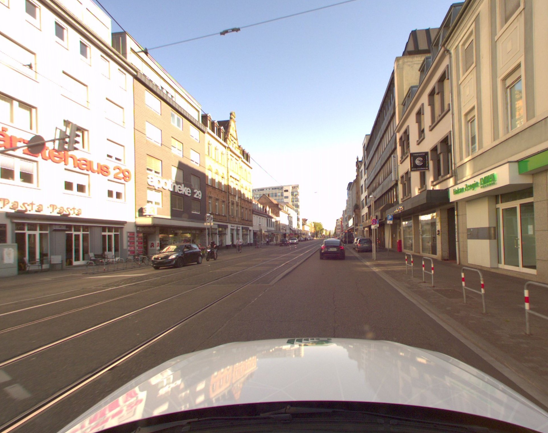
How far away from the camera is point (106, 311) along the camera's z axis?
6499mm

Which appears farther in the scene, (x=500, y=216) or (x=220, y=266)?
(x=220, y=266)

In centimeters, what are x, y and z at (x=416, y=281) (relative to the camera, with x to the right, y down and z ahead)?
(486, 219, 869)

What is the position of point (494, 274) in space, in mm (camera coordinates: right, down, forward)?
(8091, 2087, 9057)

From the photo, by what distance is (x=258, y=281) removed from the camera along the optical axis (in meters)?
9.69

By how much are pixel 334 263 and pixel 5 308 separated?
14.0 metres

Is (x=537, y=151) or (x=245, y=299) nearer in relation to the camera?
(x=245, y=299)

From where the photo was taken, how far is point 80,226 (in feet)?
65.6

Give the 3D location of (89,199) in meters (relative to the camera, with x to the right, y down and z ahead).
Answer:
(-12.67, -1.06, 20.96)

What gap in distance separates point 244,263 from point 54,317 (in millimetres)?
11800

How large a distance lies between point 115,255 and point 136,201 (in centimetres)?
491

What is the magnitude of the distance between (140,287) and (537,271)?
12699 mm

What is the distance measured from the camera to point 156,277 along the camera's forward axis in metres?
12.4

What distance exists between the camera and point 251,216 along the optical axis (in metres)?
57.7

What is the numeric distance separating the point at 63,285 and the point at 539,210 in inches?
678

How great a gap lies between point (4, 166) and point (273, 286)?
16.9 m

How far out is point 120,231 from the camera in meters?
23.5

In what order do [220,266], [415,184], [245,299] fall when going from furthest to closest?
[415,184] > [220,266] > [245,299]

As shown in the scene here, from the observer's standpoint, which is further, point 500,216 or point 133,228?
point 133,228

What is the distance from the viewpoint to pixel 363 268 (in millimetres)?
13613

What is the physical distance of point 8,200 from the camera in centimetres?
1625

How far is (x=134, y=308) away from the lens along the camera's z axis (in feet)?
21.8

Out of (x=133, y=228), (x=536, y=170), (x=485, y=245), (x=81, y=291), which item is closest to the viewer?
(x=536, y=170)
